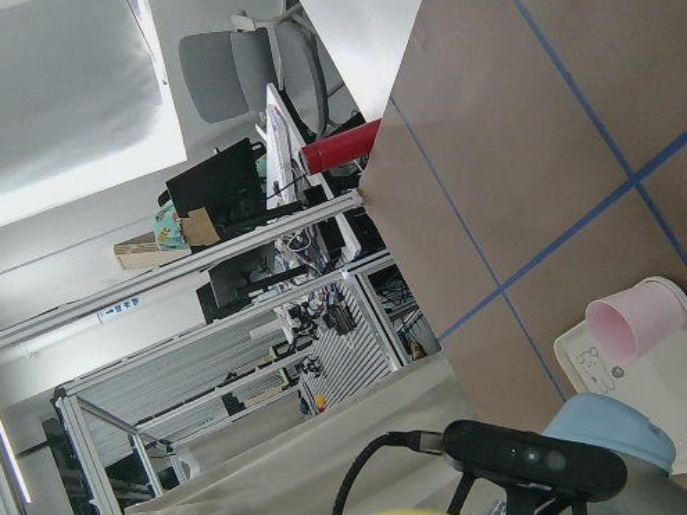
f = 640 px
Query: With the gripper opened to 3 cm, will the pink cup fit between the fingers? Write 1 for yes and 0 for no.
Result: 0
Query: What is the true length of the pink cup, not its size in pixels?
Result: 10 cm
